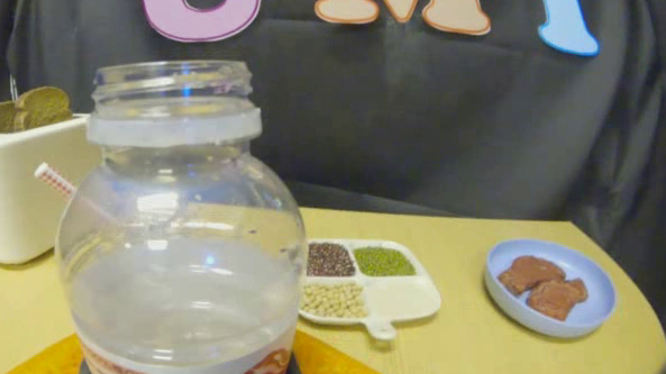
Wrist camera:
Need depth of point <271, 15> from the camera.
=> The depth of point <271, 15> is 0.647 metres.
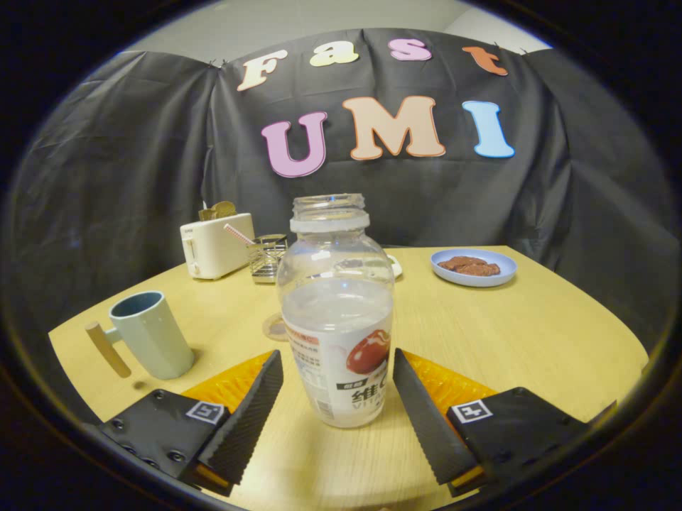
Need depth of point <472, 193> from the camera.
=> The depth of point <472, 193> is 0.716 metres.
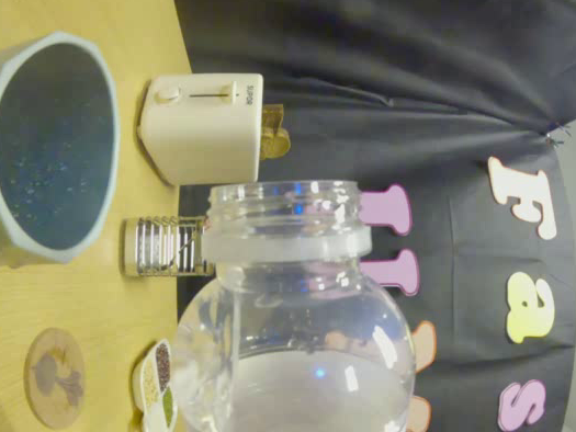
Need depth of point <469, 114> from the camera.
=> The depth of point <469, 114> is 1.221 metres.
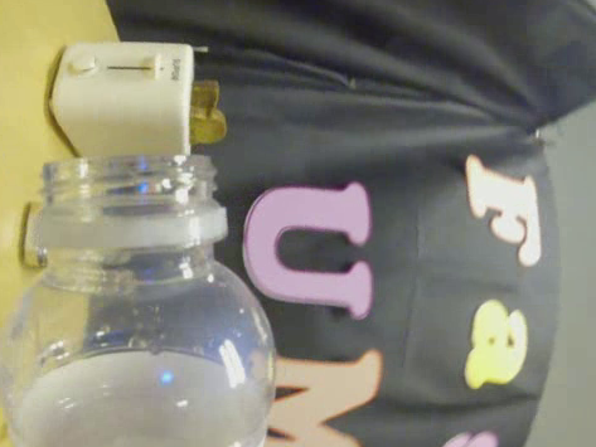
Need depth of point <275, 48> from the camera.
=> The depth of point <275, 48> is 1.032 metres.
